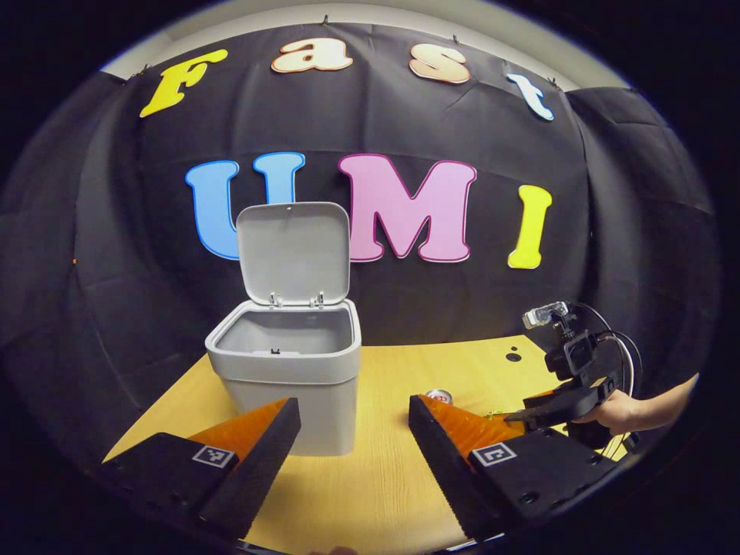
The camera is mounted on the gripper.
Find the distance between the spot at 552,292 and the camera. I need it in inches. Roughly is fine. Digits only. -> 29
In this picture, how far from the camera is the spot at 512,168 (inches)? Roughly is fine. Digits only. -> 22
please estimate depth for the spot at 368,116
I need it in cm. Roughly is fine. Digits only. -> 49
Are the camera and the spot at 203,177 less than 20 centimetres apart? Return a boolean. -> False
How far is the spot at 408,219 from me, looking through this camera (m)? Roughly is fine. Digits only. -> 0.59
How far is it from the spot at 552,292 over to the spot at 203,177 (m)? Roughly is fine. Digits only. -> 1.19
